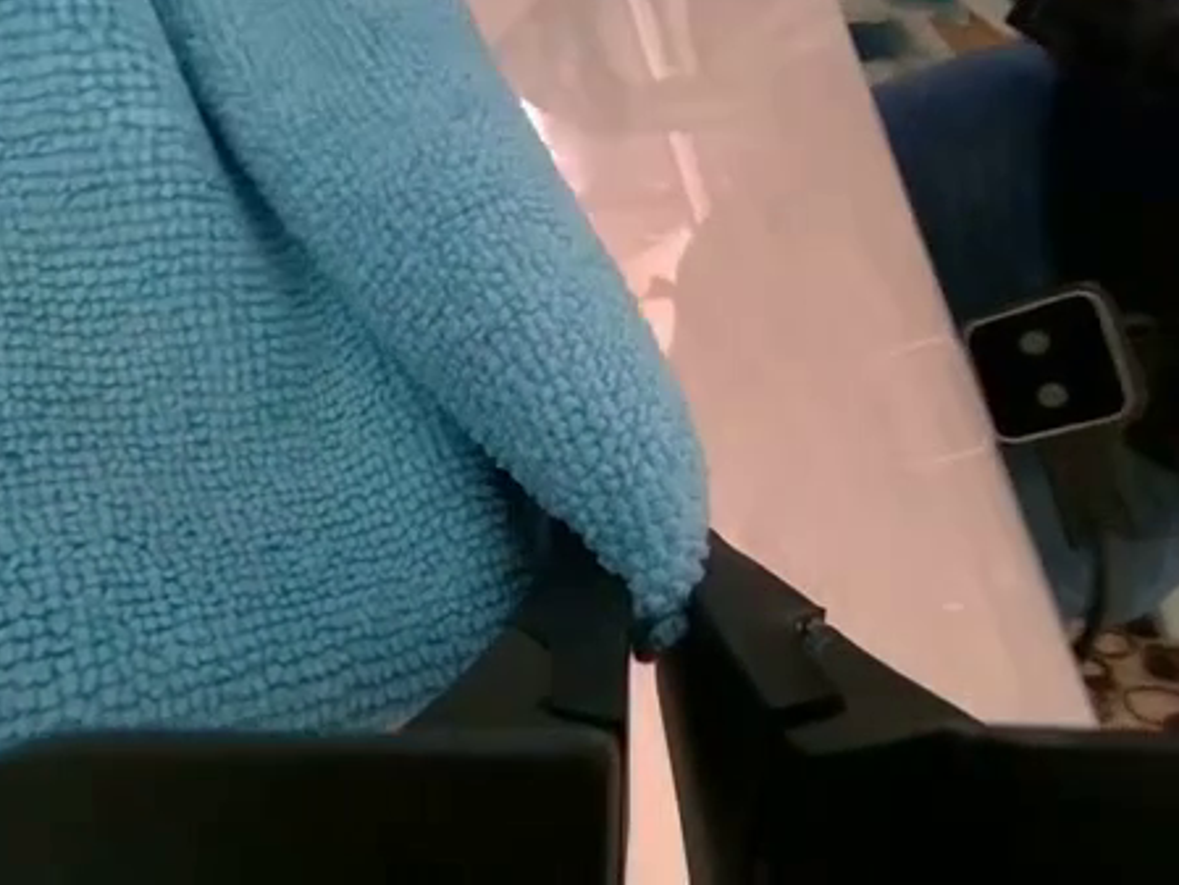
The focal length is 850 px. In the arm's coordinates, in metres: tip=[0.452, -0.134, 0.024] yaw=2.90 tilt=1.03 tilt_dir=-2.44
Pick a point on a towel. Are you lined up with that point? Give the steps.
Towel: pixel (639, 550)
Going straight down, the gripper lands at: (513, 598)
Error right in the picture ≈ -0.015 m (measured in the arm's xy plane; from this camera angle, the point appears right of the landing spot)
Error up in the picture ≈ -0.003 m
Picture right, in the arm's axes = (cos(yaw), sin(yaw)) = (cos(2.90), sin(2.90)) = (-0.971, 0.239)
Picture up, in the arm's axes = (-sin(yaw), cos(yaw)) = (-0.239, -0.971)
Move = error right × picture right + error up × picture up = -0.015 × (-0.971, 0.239) + (-0.003) × (-0.239, -0.971) = (0.015, -0.001) m
Target = tip + move = (0.452, -0.134) + (0.015, -0.001) = (0.467, -0.135) m
Length of the move = √(0.015² + (-0.001)²) = 0.015 m
Lined up (within 0.02 m)? 0.015 < 0.02, so yes
